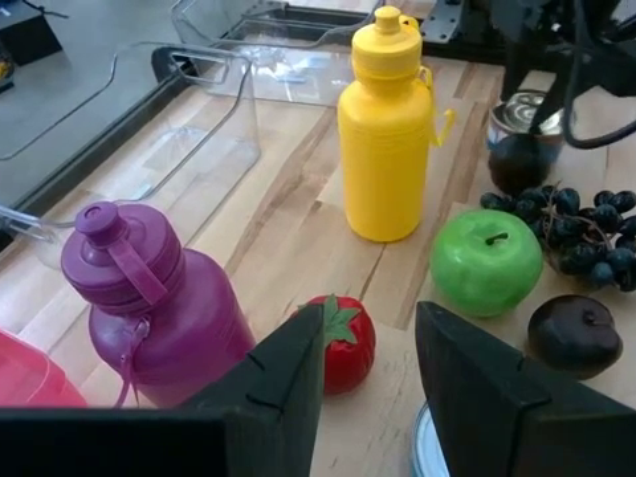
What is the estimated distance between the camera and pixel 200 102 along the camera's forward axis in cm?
59.4

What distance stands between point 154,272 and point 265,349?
115 millimetres

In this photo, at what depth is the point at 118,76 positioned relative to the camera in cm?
253.3

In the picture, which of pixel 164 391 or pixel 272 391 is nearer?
pixel 272 391

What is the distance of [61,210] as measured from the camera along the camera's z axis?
47.6cm

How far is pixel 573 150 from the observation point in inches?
18.10

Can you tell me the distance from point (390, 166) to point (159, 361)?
0.214 m

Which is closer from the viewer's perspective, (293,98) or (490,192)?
(490,192)

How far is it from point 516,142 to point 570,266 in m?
0.129

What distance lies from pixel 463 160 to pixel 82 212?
0.393 meters

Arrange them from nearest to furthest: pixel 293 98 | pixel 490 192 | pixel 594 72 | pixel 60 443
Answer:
pixel 60 443 → pixel 594 72 → pixel 490 192 → pixel 293 98

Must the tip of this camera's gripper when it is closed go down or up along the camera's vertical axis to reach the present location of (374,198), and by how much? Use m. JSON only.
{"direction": "up", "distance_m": 0.054}

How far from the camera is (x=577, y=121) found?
1.610ft

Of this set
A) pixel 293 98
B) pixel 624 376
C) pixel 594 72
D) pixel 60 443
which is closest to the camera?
pixel 60 443

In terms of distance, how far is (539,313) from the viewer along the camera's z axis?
0.297 metres

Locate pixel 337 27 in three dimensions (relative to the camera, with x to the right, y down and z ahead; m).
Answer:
(0.030, -0.333, 0.675)

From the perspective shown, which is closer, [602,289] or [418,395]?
[418,395]

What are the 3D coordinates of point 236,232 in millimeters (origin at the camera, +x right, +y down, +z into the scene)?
(-80, -6, 428)

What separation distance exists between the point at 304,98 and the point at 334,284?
0.988 feet

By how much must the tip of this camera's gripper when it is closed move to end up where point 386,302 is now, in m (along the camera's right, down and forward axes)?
(0.043, 0.034, 0.249)

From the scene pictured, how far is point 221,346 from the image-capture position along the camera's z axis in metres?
0.218

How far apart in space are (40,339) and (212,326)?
0.833 ft

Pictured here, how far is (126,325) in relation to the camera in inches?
7.75

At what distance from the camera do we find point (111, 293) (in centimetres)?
17.4

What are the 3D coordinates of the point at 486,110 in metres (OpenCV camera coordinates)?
(0.207, -0.157, 0.519)

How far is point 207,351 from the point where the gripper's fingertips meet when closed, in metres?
0.126

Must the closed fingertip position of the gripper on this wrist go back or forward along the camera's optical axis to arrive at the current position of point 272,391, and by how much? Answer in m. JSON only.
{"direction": "back", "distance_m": 0.047}
